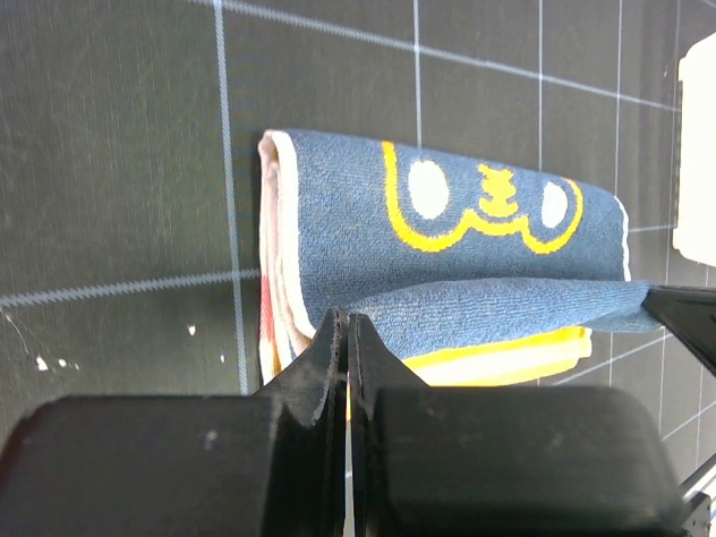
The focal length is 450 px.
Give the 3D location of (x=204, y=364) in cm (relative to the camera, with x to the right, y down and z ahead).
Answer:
(-6.2, 3.9, 17.9)

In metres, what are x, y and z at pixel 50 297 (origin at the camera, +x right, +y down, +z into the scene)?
(-0.104, 0.010, 0.148)

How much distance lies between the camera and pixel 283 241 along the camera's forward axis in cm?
17.5

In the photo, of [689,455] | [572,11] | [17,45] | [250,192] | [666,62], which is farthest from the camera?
[689,455]

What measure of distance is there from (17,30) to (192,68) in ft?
0.174

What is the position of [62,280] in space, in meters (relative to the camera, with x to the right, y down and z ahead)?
(-0.101, 0.004, 0.150)

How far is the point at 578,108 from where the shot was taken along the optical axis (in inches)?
12.59

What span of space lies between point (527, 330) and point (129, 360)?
0.173 meters

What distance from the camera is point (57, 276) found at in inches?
5.87

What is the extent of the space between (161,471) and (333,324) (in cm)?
10.2

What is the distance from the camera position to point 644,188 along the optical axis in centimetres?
38.7

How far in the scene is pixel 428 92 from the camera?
23.8 centimetres

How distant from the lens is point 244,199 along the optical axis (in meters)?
0.185

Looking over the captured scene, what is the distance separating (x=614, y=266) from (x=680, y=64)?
0.245 m

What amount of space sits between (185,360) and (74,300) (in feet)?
0.148

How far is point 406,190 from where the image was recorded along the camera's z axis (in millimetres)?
212

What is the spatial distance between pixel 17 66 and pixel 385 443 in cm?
16.8

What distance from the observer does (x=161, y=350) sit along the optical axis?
0.170 meters

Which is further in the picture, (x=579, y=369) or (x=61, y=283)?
(x=579, y=369)

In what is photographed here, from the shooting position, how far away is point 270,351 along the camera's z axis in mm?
192

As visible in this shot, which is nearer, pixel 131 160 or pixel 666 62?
pixel 131 160

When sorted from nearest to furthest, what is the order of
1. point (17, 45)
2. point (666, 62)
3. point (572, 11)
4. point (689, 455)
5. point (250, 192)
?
1. point (17, 45)
2. point (250, 192)
3. point (572, 11)
4. point (666, 62)
5. point (689, 455)
